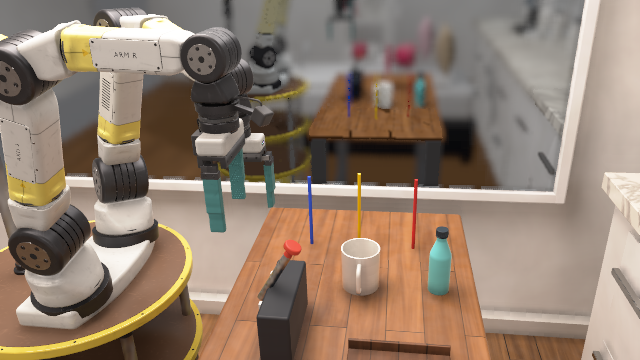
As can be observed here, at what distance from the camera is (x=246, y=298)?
1.369 metres

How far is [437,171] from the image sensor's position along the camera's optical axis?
2.134 meters

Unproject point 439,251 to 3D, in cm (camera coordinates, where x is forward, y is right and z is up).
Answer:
(130.8, 29.3, -17.5)

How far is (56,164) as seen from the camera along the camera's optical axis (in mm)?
1022

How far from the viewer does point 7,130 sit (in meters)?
0.936

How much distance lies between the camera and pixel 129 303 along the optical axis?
4.063 ft

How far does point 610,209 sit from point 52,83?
2082mm

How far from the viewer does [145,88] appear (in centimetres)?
216.0

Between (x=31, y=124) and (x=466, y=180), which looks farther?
(x=466, y=180)

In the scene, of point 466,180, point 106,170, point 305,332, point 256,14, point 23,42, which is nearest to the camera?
point 23,42

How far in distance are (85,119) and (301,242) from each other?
121.9 centimetres

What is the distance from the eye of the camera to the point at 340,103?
6.802 ft

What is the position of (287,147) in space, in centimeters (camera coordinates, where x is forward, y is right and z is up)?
(218.1, -13.3, 13.3)

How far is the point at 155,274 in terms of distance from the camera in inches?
52.91

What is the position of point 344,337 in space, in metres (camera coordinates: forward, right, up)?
(1.225, 0.056, -0.361)

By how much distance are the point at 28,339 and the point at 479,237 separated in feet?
5.758

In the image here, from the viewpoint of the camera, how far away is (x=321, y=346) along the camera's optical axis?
1.200 m

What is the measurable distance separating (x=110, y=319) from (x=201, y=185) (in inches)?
45.01

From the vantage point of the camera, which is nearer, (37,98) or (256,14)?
(37,98)

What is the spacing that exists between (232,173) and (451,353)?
0.630m

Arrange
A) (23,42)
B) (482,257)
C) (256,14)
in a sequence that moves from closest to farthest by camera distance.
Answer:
(23,42)
(256,14)
(482,257)

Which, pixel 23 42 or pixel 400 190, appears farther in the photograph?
pixel 400 190

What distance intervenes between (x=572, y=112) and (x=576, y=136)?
0.098 m
